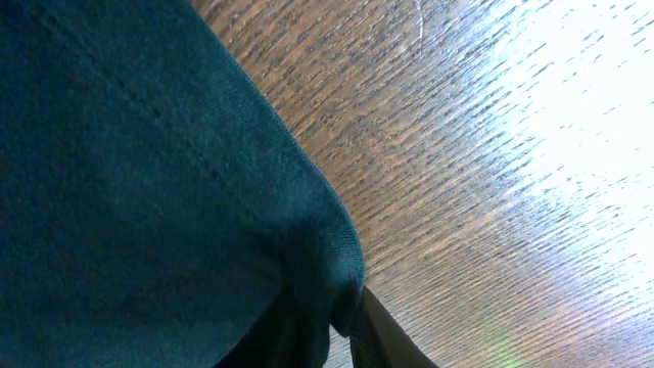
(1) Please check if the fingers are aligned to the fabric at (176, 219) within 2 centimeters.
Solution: No
